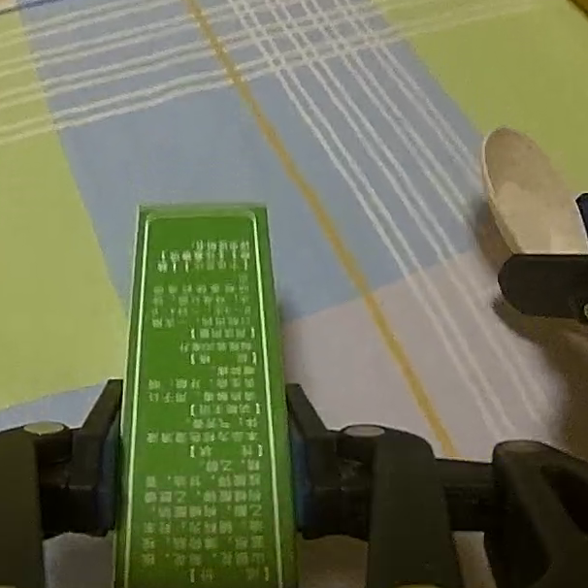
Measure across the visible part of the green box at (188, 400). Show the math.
Real size ≈ 2.9 cm
Edges: (123, 400), (286, 400)
Apparent size = 286 - 123 = 163 px
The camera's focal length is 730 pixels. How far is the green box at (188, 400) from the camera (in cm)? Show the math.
Distance from the camera = focal length * real size / apparent size = 730 * 2.9 / 163 = 13.0 cm
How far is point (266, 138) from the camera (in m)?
0.252
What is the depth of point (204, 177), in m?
0.242
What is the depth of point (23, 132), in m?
0.251
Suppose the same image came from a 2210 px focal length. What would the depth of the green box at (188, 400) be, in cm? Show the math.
Distance from the camera = focal length * real size / apparent size = 2210 * 2.9 / 163 = 39.3 cm
